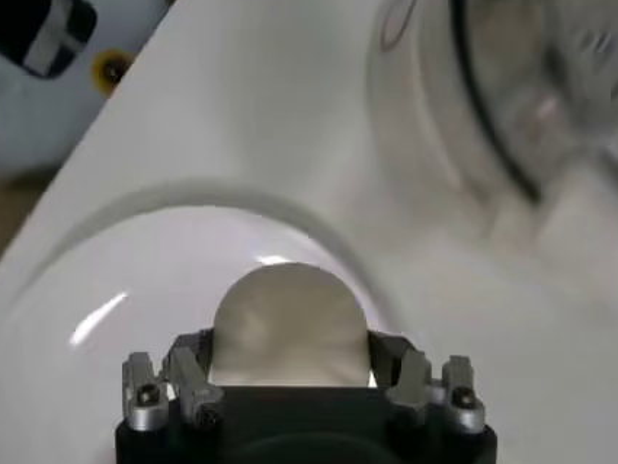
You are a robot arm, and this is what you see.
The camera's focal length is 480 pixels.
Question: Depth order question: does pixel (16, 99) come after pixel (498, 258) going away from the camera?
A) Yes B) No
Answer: A

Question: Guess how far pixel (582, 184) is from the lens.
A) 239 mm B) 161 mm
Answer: A

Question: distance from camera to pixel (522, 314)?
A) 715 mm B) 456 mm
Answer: B

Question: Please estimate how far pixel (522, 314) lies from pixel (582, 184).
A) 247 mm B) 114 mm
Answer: A

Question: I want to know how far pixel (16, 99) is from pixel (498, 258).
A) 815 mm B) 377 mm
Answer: A

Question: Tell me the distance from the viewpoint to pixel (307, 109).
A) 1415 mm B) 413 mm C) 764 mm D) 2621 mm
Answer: B

